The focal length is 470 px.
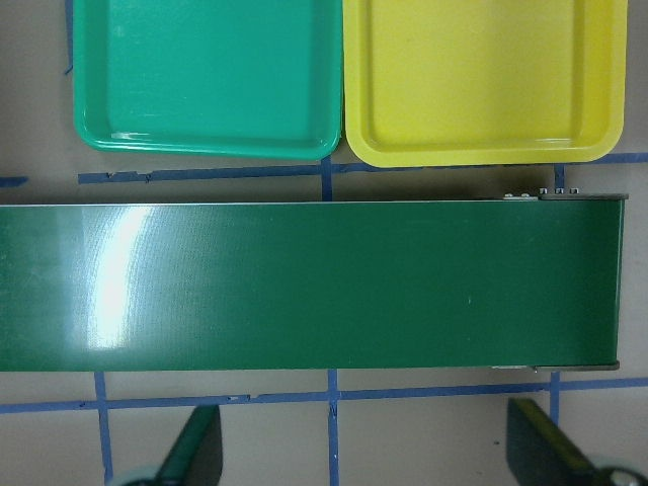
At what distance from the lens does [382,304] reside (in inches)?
16.40

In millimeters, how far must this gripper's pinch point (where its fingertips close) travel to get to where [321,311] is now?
257

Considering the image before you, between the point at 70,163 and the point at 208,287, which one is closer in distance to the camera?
the point at 208,287

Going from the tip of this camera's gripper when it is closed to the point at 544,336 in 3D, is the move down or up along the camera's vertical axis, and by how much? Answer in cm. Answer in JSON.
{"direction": "down", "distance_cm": 2.6}

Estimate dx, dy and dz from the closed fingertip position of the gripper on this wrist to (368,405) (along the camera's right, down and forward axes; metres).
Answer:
(0.033, 0.115, 0.342)

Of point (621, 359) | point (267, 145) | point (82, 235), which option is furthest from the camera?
point (621, 359)

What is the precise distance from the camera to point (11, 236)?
0.409m

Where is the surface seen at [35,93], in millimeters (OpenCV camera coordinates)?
(-287, -148, 463)

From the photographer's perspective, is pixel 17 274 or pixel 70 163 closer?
pixel 17 274

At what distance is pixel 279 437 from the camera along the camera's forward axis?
1.659 feet

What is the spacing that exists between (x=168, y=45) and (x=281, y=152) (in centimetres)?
15.5

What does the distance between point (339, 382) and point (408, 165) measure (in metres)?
0.236

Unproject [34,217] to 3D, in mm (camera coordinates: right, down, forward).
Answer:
(-253, -23, 408)

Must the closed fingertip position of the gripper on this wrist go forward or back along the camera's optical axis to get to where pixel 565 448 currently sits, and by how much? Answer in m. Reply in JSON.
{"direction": "back", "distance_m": 0.046}

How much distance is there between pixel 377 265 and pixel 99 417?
1.127 feet

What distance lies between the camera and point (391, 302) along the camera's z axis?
416 millimetres

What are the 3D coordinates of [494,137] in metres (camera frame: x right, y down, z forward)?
(0.168, -0.106, 0.469)

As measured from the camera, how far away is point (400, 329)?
41.9cm

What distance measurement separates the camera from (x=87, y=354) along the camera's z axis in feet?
1.375

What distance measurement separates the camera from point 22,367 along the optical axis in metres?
0.418

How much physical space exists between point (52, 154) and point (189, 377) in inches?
10.47

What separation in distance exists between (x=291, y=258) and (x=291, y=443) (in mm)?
224

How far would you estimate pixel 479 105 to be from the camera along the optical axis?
46.6cm

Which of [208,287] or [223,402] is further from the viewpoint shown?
[223,402]

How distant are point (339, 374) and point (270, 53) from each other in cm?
33.3

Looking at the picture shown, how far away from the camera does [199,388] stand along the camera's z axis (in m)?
0.499

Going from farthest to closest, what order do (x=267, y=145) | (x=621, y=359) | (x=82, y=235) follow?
(x=621, y=359)
(x=267, y=145)
(x=82, y=235)
